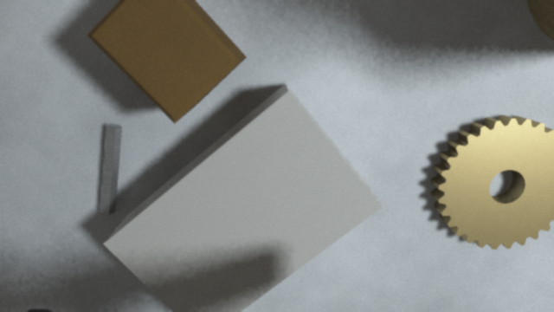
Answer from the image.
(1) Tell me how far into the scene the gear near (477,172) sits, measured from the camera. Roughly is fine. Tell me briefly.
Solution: Around 17 centimeters.
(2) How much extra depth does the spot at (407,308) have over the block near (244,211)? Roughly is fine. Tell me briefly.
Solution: 4 centimeters.
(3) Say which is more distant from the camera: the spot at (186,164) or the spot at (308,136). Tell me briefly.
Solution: The spot at (186,164), it's more distant.
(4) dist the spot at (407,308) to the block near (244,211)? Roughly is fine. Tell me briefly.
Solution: Estimated: 10 centimeters.
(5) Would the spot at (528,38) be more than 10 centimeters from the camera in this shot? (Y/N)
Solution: Y
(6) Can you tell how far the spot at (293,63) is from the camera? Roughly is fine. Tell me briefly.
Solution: Depth: 16 centimeters.
